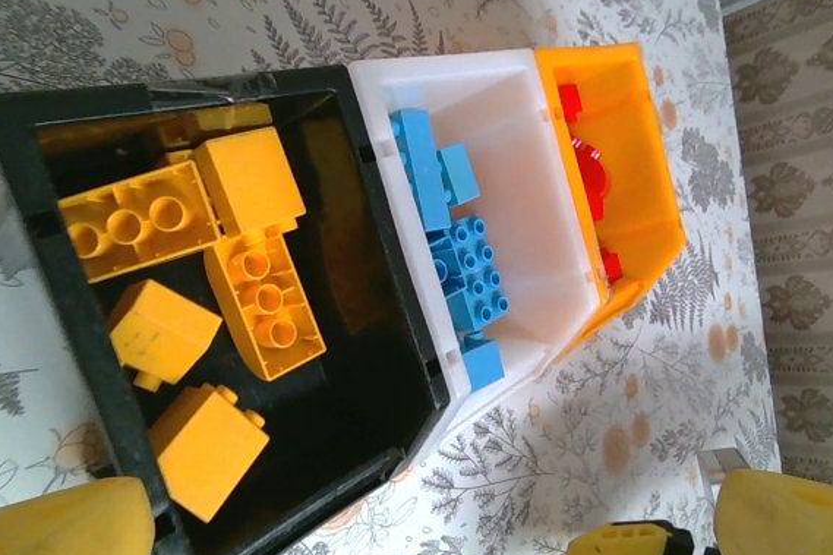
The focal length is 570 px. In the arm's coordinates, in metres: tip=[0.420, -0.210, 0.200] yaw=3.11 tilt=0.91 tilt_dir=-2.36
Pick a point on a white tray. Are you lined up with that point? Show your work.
White tray: at (535, 188)
Going straight down, the gripper lands at: (161, 439)
Offset right in the picture ≈ 0.175 m
Offset up in the picture ≈ 0.122 m
Picture right, in the arm's axes = (cos(yaw), sin(yaw)) = (cos(3.11), sin(3.11)) = (-1.000, 0.032)
Picture up, in the arm's axes = (-sin(yaw), cos(yaw)) = (-0.032, -1.000)
Move = offset right * picture right + offset up * picture up = 0.175 * (-1.000, 0.032) + 0.122 * (-0.032, -1.000) = (-0.179, -0.116) m
Goal = tip + move = (0.420, -0.210) + (-0.179, -0.116) = (0.241, -0.326) m
Distance to move = sqrt((-0.179)^2 + (-0.116)^2) = 0.213 m
Lined up (within 0.02 m)? 0.213 >= 0.02, so no
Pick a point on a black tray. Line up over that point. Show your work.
Black tray: at (381, 305)
Going straight down, the gripper lands at: (161, 439)
Offset right in the picture ≈ 0.074 m
Offset up in the picture ≈ 0.050 m
Picture right, in the arm's axes = (cos(yaw), sin(yaw)) = (cos(3.11), sin(3.11)) = (-1.000, 0.032)
Picture up, in the arm's axes = (-sin(yaw), cos(yaw)) = (-0.032, -1.000)
Move = offset right * picture right + offset up * picture up = 0.074 * (-1.000, 0.032) + 0.050 * (-0.032, -1.000) = (-0.076, -0.048) m
Goal = tip + move = (0.420, -0.210) + (-0.076, -0.048) = (0.344, -0.258) m
Distance to move = sqrt((-0.076)^2 + (-0.048)^2) = 0.090 m
Lined up to begin with (within 0.02 m)? 0.090 >= 0.02, so no
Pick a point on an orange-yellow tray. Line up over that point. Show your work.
Orange-yellow tray: at (628, 158)
Going straight down, the gripper lands at: (161, 439)
Offset right in the picture ≈ 0.286 m
Offset up in the picture ≈ 0.167 m
Picture right, in the arm's axes = (cos(yaw), sin(yaw)) = (cos(3.11), sin(3.11)) = (-1.000, 0.032)
Picture up, in the arm's axes = (-sin(yaw), cos(yaw)) = (-0.032, -1.000)
Move = offset right * picture right + offset up * picture up = 0.286 * (-1.000, 0.032) + 0.167 * (-0.032, -1.000) = (-0.291, -0.158) m
Goal = tip + move = (0.420, -0.210) + (-0.291, -0.158) = (0.129, -0.368) m
Distance to move = sqrt((-0.291)^2 + (-0.158)^2) = 0.331 m
Lined up to begin with (within 0.02 m)? 0.331 >= 0.02, so no
